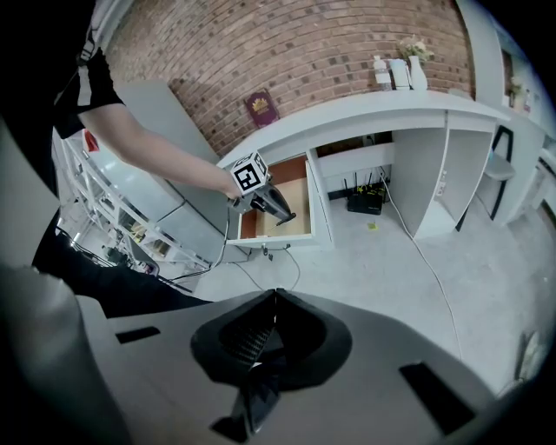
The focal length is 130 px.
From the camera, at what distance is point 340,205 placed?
102.6cm

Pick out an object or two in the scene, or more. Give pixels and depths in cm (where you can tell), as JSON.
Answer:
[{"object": "pale floor", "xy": [392, 279], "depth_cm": 55.1}, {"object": "brick wall", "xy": [330, 43]}]

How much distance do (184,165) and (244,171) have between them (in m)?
0.14

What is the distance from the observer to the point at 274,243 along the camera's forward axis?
1.275 feet

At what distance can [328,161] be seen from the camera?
778 mm

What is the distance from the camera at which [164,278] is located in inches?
36.97

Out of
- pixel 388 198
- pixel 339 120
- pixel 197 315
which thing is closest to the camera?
pixel 197 315

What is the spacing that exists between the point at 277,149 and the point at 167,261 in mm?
1915

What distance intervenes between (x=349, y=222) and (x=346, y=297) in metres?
0.53

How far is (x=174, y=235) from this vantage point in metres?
0.87

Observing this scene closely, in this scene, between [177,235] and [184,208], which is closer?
[184,208]

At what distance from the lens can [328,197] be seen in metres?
1.09

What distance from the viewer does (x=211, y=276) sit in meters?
1.14

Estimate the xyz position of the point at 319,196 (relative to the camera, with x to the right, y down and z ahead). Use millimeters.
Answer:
(170, -107, 512)

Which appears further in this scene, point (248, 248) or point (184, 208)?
point (248, 248)

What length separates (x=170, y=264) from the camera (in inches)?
62.84

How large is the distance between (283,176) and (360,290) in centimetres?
71.7

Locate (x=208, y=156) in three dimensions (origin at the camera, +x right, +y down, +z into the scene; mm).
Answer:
(-497, -486, 838)
